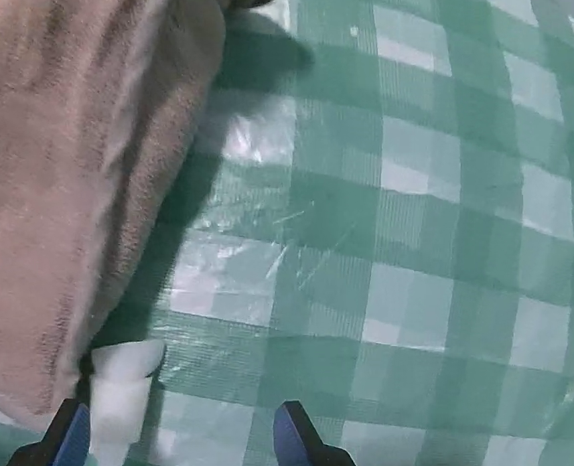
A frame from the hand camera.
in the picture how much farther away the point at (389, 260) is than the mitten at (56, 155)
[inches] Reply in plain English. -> The distance from the camera to the point at (389, 260) exceeds that to the mitten at (56, 155) by 1.6 inches.
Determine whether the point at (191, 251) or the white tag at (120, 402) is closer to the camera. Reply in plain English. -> Comparing the point at (191, 251) with the white tag at (120, 402), the nearer to the camera is the white tag at (120, 402).
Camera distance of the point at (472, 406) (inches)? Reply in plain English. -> The camera sees the point at (472, 406) at a depth of 5.8 inches.
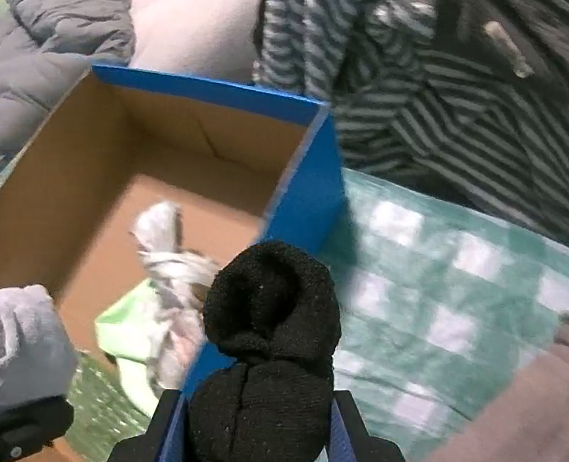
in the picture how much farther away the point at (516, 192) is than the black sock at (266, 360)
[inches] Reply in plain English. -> The distance from the camera to the point at (516, 192) exceeds that to the black sock at (266, 360) by 14.6 inches.
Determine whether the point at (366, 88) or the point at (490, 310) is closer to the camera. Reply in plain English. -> Comparing the point at (366, 88) with the point at (490, 310), the nearer to the camera is the point at (490, 310).
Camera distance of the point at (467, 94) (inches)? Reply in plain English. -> The camera sees the point at (467, 94) at a depth of 17.6 inches.
